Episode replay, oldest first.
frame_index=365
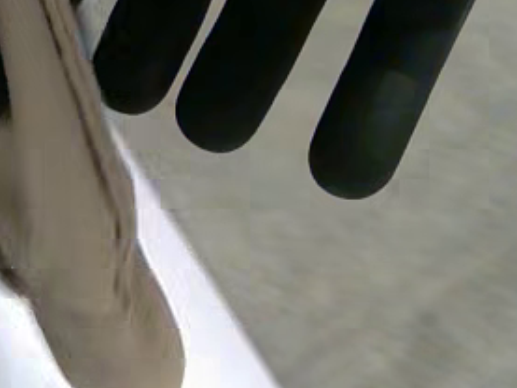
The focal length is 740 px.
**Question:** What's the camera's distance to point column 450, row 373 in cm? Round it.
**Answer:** The camera is 53 cm from point column 450, row 373.

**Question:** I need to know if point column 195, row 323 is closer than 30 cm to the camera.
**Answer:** No.

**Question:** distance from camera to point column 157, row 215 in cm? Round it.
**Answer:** I'd say 61 cm.

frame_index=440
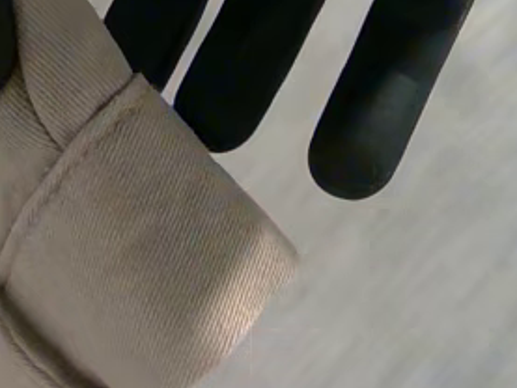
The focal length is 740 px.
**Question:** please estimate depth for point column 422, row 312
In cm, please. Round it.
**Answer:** The depth is 56 cm.

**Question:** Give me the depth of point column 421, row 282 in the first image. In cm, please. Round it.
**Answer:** The depth is 55 cm.

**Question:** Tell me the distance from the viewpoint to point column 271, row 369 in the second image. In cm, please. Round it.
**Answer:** 53 cm, roughly.

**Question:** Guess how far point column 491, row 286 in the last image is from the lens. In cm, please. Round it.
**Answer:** It's 57 cm away.

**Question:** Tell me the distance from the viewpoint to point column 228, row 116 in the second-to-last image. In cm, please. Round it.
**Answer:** About 14 cm.

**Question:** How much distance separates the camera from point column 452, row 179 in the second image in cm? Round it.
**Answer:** 57 cm, roughly.

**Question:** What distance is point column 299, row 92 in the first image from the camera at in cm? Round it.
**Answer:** It's 61 cm away.

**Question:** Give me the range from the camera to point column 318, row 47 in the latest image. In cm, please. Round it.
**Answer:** Somewhere near 55 cm.

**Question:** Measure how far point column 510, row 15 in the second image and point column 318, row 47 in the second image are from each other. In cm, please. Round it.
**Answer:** Looks like 14 cm.

